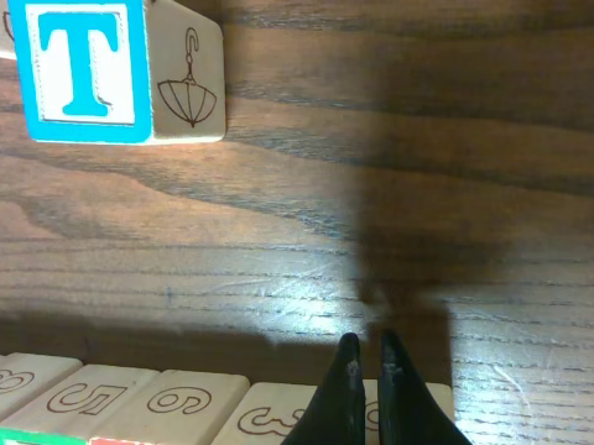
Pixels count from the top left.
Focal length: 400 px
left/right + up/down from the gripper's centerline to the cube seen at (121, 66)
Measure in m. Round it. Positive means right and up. -0.05, 0.07
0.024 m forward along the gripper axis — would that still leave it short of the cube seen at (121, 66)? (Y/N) N.
